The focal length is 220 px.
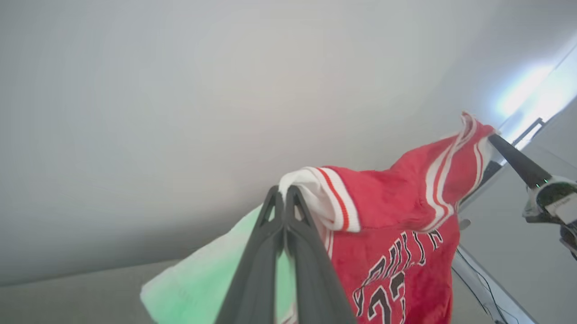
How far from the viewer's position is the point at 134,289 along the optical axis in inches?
9.19
